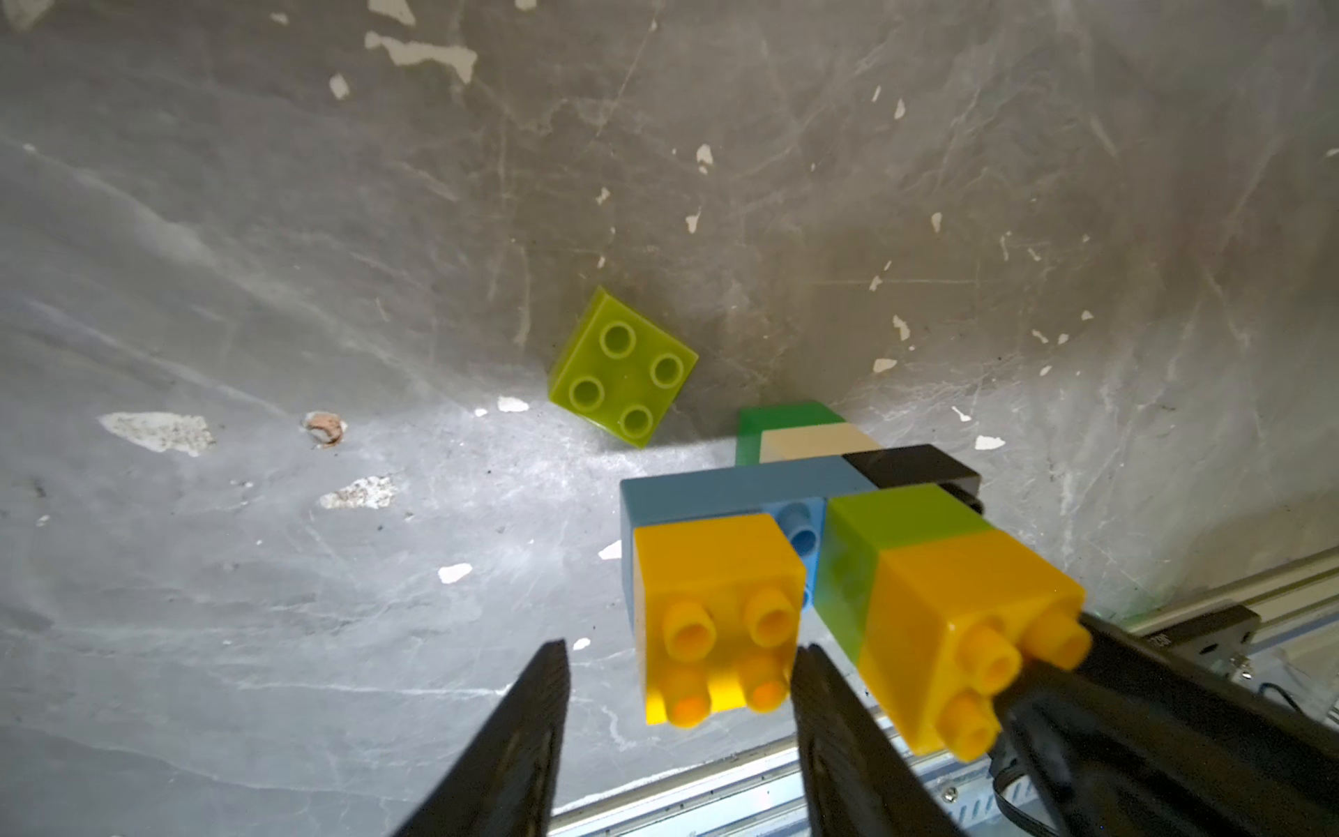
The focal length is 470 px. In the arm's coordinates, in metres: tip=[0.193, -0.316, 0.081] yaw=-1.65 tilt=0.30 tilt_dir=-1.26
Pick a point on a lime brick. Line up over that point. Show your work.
Lime brick: pixel (621, 370)
Going straight down, the gripper lands at: (673, 674)
Error right in the picture ≈ 0.000 m
Error up in the picture ≈ 0.045 m
Picture right, in the arm's axes = (cos(yaw), sin(yaw)) = (cos(-1.65), sin(-1.65)) = (-0.079, -0.997)
Picture up, in the arm's axes = (-sin(yaw), cos(yaw)) = (0.997, -0.079)
Move = error right × picture right + error up × picture up = 0.000 × (-0.079, -0.997) + 0.045 × (0.997, -0.079) = (0.045, -0.004) m
New position = tip + move = (0.193, -0.316) + (0.045, -0.004) = (0.238, -0.320) m
Distance to move = √(0.045² + (-0.004)²) = 0.045 m
Already lined up (within 0.02 m)? 0.045 ≥ 0.02, so no
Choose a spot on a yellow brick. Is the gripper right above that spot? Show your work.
Yellow brick: pixel (718, 582)
Going straight down, the gripper lands at: (673, 674)
Error right in the picture ≈ 0.008 m
Error up in the picture ≈ 0.022 m
Picture right, in the arm's axes = (cos(yaw), sin(yaw)) = (cos(-1.65), sin(-1.65)) = (-0.079, -0.997)
Picture up, in the arm's axes = (-sin(yaw), cos(yaw)) = (0.997, -0.079)
Move = error right × picture right + error up × picture up = 0.008 × (-0.079, -0.997) + 0.022 × (0.997, -0.079) = (0.021, -0.010) m
New position = tip + move = (0.193, -0.316) + (0.021, -0.010) = (0.214, -0.326) m
Distance to move = √(0.021² + (-0.010)²) = 0.023 m
Lined up (within 0.02 m)? 0.023 ≥ 0.02, so no
